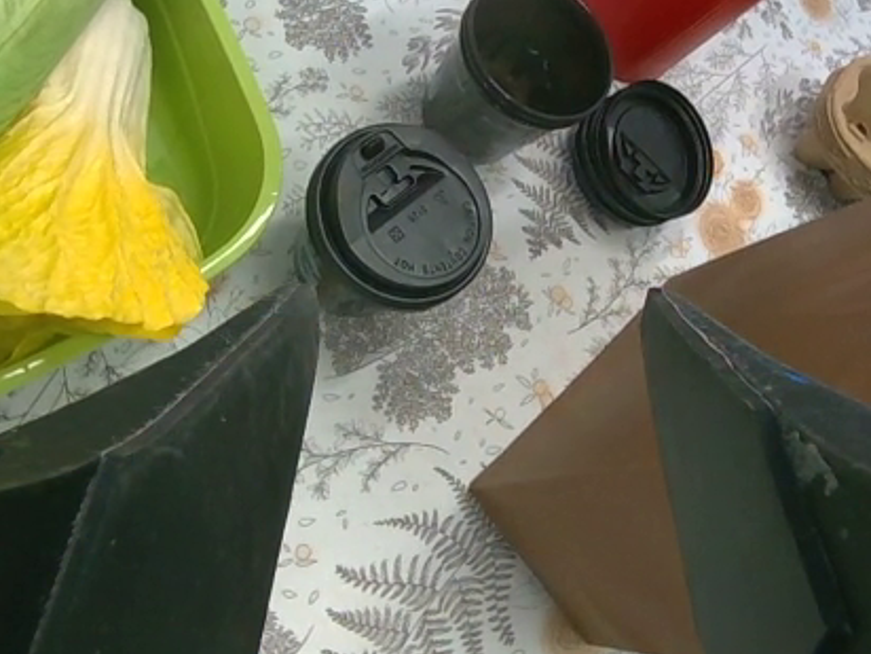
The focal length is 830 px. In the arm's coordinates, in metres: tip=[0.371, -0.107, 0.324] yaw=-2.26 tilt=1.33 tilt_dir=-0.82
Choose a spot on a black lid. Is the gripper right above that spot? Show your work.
Black lid: at (641, 147)
Where the gripper would land: (205, 473)
Offset right in the image: about 0.243 m
Offset up in the image: about 0.215 m
Image right, in the arm's axes = (cos(yaw), sin(yaw)) = (cos(-2.26), sin(-2.26)) = (-0.636, -0.772)
Image up, in the arm's axes = (-sin(yaw), cos(yaw)) = (0.772, -0.636)
Move = offset right * image right + offset up * image up = 0.243 * (-0.636, -0.772) + 0.215 * (0.772, -0.636) = (0.011, -0.324) m
Goal = tip + move = (0.371, -0.107) + (0.011, -0.324) = (0.382, -0.431) m
Distance to move = sqrt(0.011^2 + (-0.324)^2) = 0.324 m
Lined up (within 0.02 m)? 0.324 >= 0.02, so no
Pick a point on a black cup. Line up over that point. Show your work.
Black cup: at (525, 73)
Where the gripper would land: (205, 473)
Offset right in the image: about 0.153 m
Offset up in the image: about 0.242 m
Image right, in the arm's axes = (cos(yaw), sin(yaw)) = (cos(-2.26), sin(-2.26)) = (-0.636, -0.772)
Image up, in the arm's axes = (-sin(yaw), cos(yaw)) = (0.772, -0.636)
Move = offset right * image right + offset up * image up = 0.153 * (-0.636, -0.772) + 0.242 * (0.772, -0.636) = (0.090, -0.272) m
Goal = tip + move = (0.371, -0.107) + (0.090, -0.272) = (0.461, -0.379) m
Distance to move = sqrt(0.090^2 + (-0.272)^2) = 0.287 m
Lined up before the move (within 0.02 m)? 0.287 >= 0.02, so no
